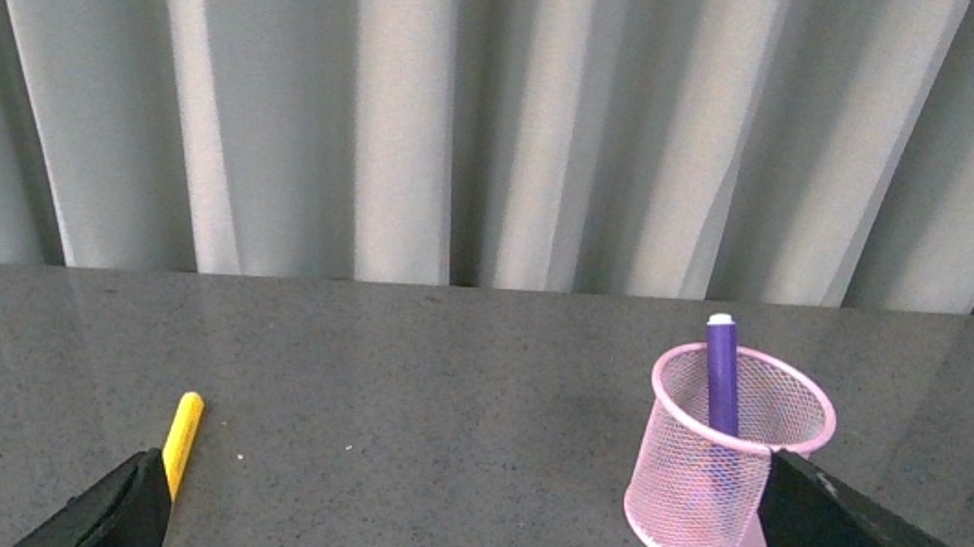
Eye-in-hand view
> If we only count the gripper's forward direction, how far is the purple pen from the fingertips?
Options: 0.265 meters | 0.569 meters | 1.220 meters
0.265 meters
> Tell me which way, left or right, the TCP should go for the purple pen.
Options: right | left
right
